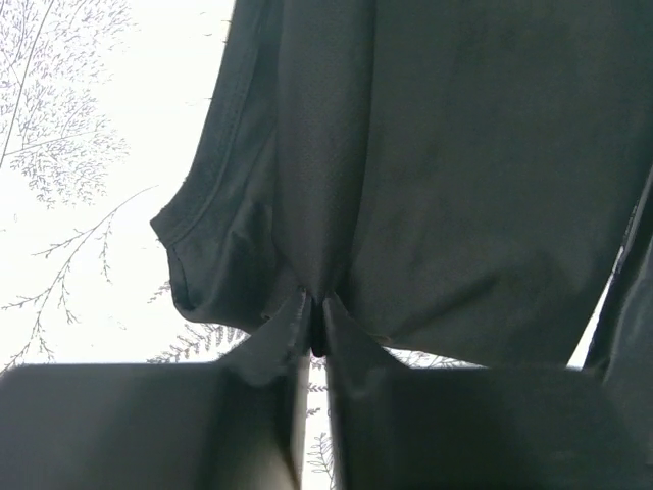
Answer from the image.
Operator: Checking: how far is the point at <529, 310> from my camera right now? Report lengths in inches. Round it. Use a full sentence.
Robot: The distance from the camera to the point at <529, 310> is 7 in.
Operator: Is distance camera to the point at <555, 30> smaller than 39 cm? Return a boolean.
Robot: True
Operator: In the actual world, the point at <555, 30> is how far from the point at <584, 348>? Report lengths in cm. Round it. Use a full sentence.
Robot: From the point at <555, 30> to the point at <584, 348> it is 16 cm.
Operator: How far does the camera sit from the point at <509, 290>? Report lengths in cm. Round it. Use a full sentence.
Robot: The point at <509, 290> lies at roughly 18 cm from the camera.
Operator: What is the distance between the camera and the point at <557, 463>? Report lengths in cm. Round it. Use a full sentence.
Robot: From the lens, the point at <557, 463> is about 3 cm away.
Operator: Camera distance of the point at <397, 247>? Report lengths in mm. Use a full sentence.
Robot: From the lens, the point at <397, 247> is about 173 mm away.
